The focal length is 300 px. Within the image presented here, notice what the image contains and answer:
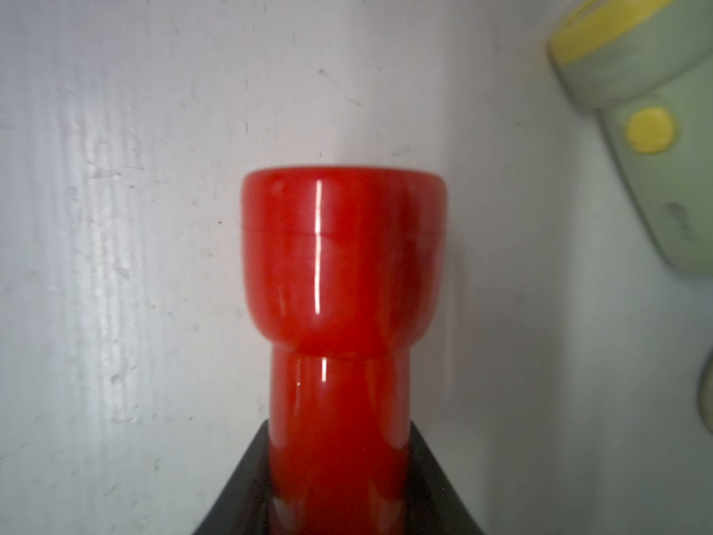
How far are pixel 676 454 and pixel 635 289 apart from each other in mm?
98

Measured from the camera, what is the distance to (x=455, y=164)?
0.423 feet

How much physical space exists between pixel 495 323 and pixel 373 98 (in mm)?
105

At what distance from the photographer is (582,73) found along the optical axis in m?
0.116

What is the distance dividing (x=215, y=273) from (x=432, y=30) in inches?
4.83

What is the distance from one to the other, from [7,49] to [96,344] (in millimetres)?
95

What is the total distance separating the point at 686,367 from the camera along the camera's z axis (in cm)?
17.3

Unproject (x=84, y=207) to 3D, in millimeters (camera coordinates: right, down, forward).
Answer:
(-96, -20, 99)

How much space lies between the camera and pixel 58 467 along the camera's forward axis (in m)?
0.107

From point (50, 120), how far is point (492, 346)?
0.625 ft

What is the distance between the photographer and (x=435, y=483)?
6.3 cm

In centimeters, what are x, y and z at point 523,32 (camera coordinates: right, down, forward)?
(6.9, -9.2, 12.9)

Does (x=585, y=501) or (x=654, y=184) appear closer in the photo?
(x=654, y=184)

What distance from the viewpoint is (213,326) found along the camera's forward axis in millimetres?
114

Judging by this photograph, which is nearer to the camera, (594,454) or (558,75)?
(558,75)

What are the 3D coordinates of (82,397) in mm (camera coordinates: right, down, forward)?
(-103, 45, 106)

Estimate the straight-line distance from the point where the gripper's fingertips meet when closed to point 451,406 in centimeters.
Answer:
6.9

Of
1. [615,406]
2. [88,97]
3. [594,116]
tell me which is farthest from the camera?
[615,406]

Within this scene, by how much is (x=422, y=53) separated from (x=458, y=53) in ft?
0.050

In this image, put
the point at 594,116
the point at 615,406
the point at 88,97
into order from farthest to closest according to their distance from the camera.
the point at 615,406, the point at 594,116, the point at 88,97

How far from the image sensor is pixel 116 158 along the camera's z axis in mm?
100

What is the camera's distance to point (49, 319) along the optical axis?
10.0 cm

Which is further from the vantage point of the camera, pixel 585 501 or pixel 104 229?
pixel 585 501

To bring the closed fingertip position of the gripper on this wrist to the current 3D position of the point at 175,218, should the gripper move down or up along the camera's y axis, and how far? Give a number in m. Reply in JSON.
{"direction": "up", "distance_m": 0.067}

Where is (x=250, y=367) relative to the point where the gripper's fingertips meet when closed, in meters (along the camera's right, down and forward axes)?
(-0.037, -0.012, 0.024)

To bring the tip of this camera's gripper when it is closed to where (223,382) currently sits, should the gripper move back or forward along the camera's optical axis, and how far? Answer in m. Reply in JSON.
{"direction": "forward", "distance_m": 0.022}

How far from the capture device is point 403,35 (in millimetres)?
118
